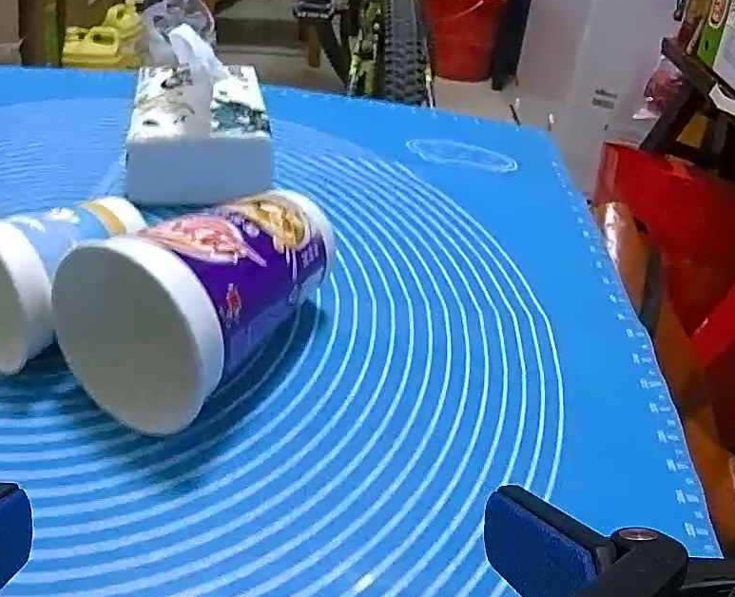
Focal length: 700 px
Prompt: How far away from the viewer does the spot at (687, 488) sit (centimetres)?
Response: The range from the camera to the spot at (687, 488) is 30.3 centimetres.

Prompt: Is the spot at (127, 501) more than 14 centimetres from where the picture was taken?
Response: yes

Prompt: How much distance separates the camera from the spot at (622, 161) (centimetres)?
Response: The depth of the spot at (622, 161) is 107.8 centimetres.

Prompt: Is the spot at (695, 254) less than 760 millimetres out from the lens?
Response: no

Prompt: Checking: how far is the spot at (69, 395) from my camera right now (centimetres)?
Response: The distance from the camera to the spot at (69, 395) is 28.9 centimetres.

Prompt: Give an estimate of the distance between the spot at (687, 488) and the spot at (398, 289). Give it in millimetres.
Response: distance from the spot at (687, 488) to the spot at (398, 289) is roughly 187 millimetres

